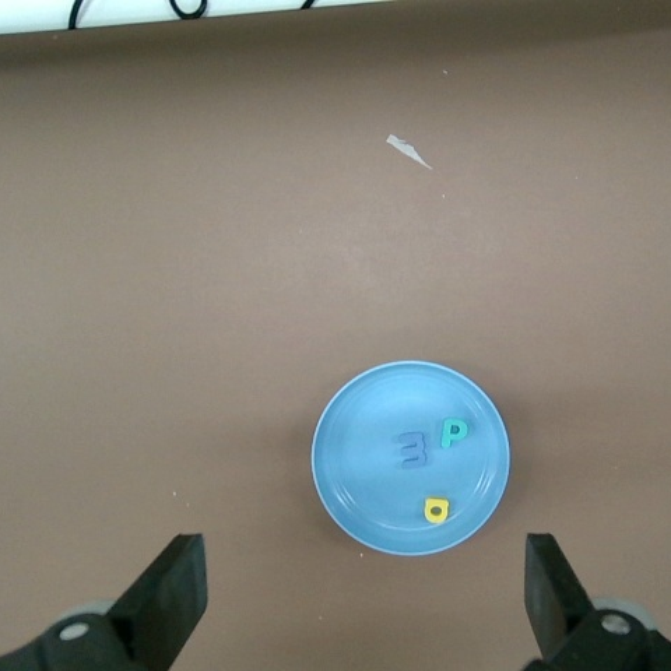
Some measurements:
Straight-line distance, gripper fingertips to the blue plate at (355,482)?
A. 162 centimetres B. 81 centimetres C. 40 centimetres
C
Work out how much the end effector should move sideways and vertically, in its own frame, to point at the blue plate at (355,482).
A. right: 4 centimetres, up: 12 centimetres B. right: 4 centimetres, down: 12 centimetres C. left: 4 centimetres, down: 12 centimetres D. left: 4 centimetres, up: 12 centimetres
C
